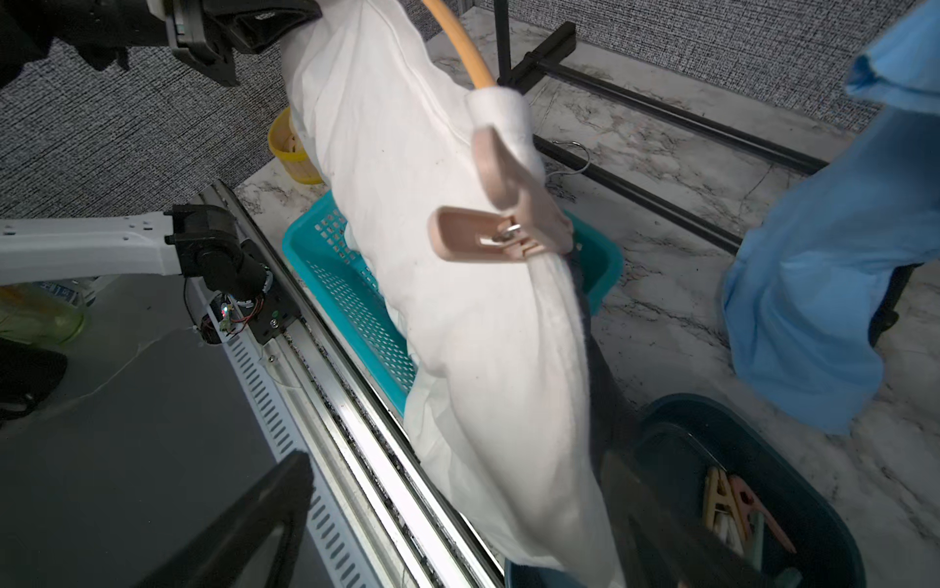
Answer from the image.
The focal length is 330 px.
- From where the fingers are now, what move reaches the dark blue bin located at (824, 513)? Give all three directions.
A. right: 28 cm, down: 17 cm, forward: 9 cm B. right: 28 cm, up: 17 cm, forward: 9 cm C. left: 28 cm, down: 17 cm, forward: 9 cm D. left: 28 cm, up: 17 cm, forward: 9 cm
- A
